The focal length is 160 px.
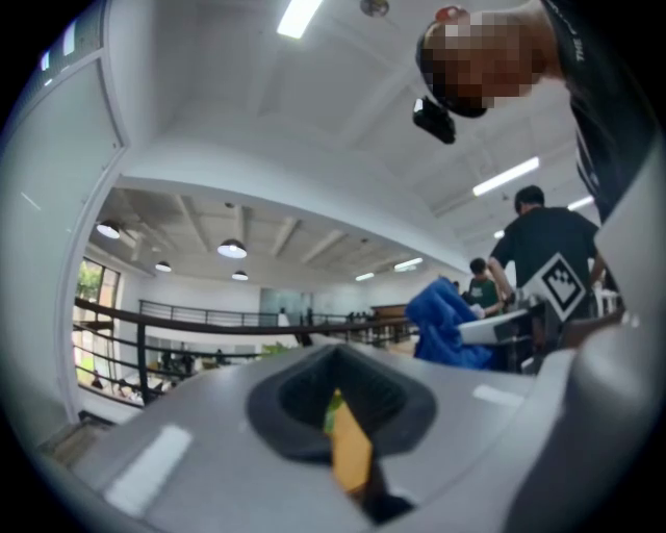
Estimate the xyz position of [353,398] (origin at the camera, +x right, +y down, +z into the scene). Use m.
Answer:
(0.012, 0.083, 0.082)

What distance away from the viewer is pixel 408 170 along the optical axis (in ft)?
8.003

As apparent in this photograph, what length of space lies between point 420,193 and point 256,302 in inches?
220.65

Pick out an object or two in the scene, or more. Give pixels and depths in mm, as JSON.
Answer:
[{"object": "cloth", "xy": [446, 322], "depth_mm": 153}]

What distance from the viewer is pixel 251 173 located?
1345 millimetres

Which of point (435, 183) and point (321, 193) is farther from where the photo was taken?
point (435, 183)

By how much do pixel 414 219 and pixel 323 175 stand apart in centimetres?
181.9

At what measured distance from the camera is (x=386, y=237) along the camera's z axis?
2.102 metres

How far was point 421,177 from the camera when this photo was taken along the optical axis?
2.522 m

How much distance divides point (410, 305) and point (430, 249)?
3.024 metres

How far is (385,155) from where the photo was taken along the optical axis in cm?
225.2

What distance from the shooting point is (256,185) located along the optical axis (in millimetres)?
1347

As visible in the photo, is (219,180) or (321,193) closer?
(219,180)

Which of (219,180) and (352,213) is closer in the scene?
(219,180)

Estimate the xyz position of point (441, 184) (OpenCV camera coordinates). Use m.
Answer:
(2.167, -1.661, 2.585)

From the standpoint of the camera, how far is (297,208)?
153.6 cm

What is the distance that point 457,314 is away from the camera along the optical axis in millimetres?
165

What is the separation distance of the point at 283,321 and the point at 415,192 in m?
5.212
